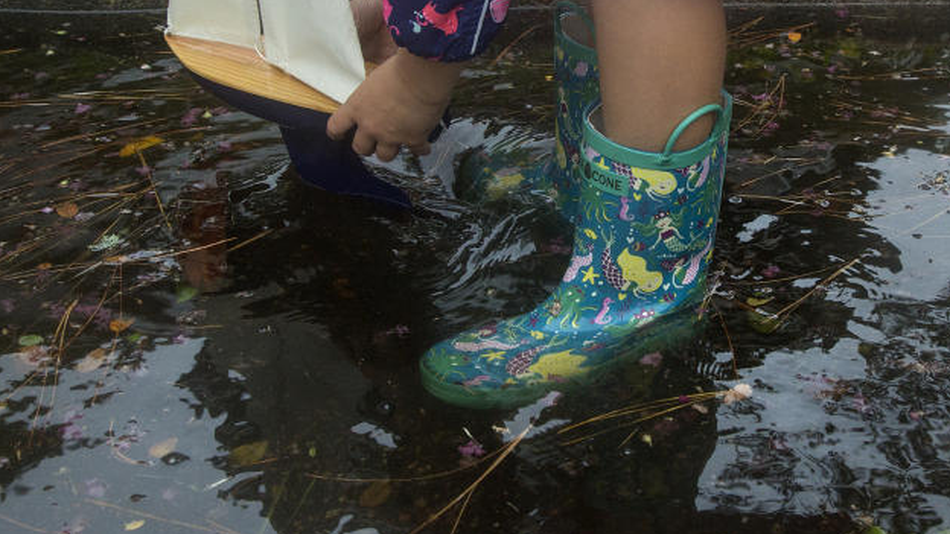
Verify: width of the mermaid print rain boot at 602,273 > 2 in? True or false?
True
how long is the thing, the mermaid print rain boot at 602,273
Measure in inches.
8.7
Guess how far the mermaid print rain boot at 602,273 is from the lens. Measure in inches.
34.2
